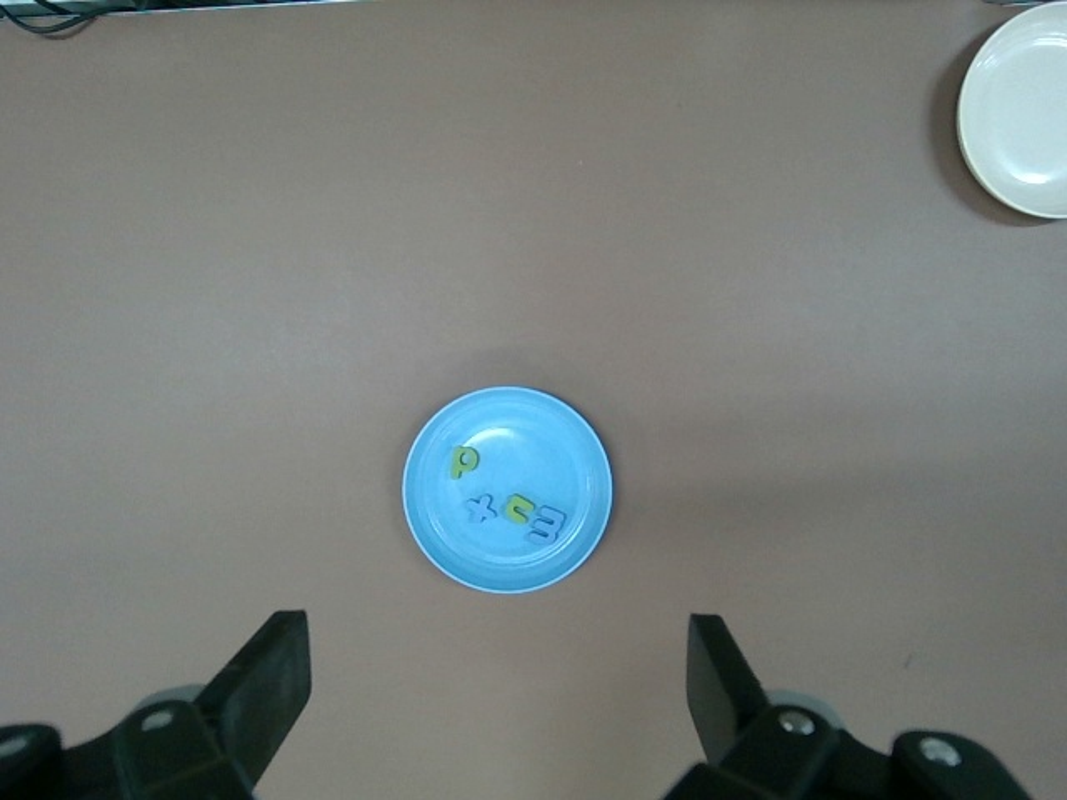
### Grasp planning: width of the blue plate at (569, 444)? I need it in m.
roughly 0.200 m

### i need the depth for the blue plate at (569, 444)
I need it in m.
roughly 0.631 m

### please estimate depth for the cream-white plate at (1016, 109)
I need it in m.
roughly 0.616 m

